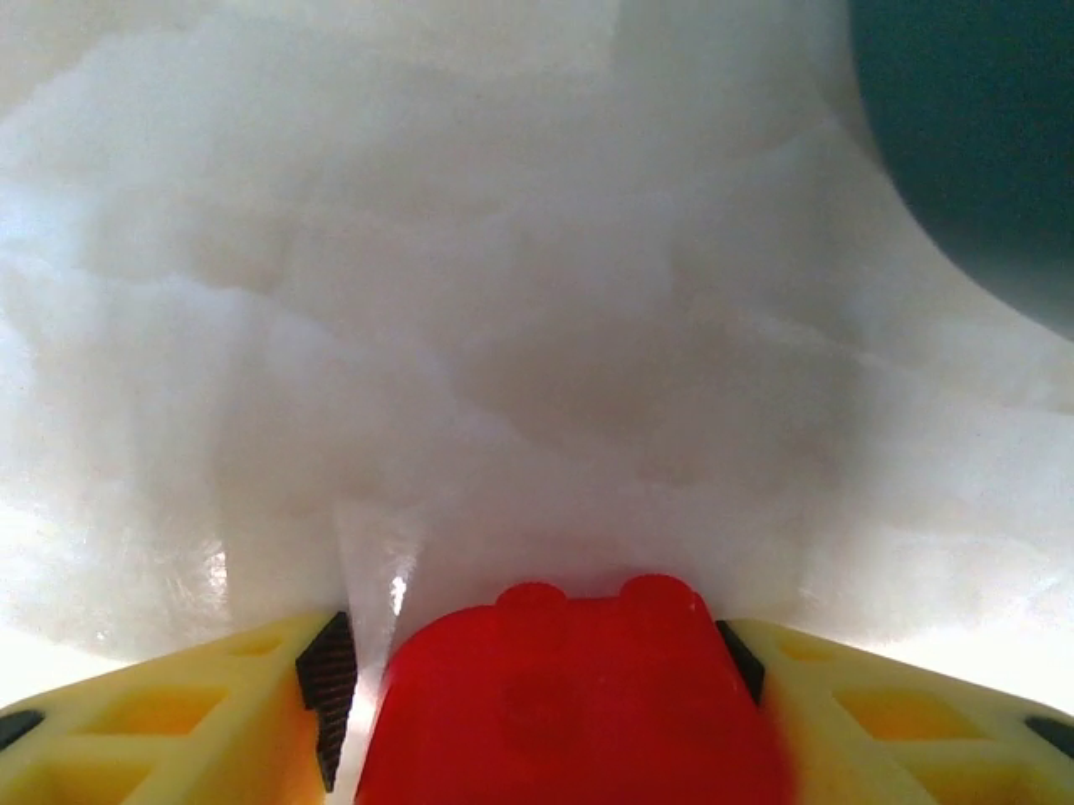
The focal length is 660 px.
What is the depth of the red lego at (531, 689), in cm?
7.7
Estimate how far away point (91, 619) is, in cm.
9.2
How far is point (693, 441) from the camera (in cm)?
8.7
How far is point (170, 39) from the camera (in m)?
0.070
